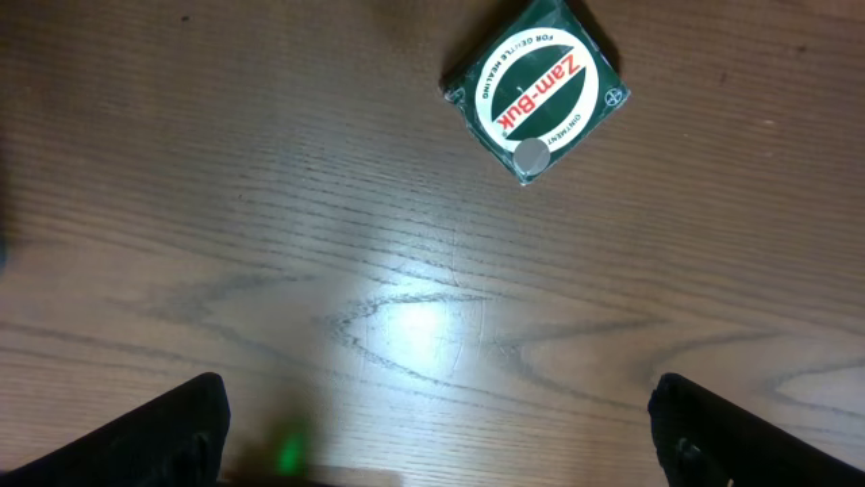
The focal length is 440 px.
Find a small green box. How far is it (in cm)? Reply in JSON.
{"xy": [535, 94], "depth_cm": 19.7}
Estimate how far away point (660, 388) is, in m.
0.09
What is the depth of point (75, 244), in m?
0.25
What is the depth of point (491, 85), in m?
0.20
